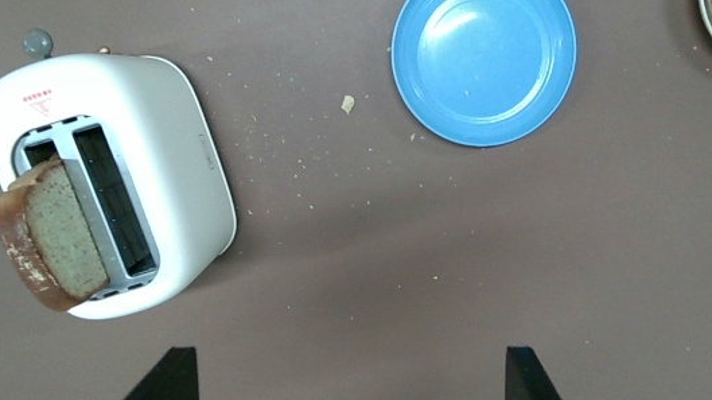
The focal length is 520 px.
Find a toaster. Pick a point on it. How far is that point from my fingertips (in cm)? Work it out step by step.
Where the fingertips would meet: at (353, 357), depth ~ 16.4 cm
Toaster: at (120, 117), depth ~ 41.6 cm
Ahead = object depth - fingertip depth = 41.6 - 16.4 = 25.2 cm
Right of the fingertips ~ -20.3 cm
Down from the fingertips ~ -9.6 cm
Straight-line distance = sqrt(ahead**2 + right**2 + down**2) = sqrt(25.2**2 + (-20.3)**2 + (-9.6)**2) = 33.8 cm
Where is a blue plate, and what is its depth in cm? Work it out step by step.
Pixel: (485, 39)
Edges: (392, 51), (575, 51)
Apparent size = 575 - 392 = 183 px
True size ~ 19.7 cm
Distance = focal length * true size / apparent size = 520 * 19.7 / 183 = 56.0 cm
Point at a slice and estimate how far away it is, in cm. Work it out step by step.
Pixel: (42, 225)
Edges: (21, 175), (74, 304)
Apparent size = sqrt((74 - 21)**2 + (304 - 175)**2) = 139 px
True size ~ 10.3 cm
Distance = focal length * true size / apparent size = 520 * 10.3 / 139 = 38.5 cm
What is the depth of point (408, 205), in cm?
59.8
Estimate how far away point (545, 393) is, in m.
0.120
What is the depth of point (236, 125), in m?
0.579
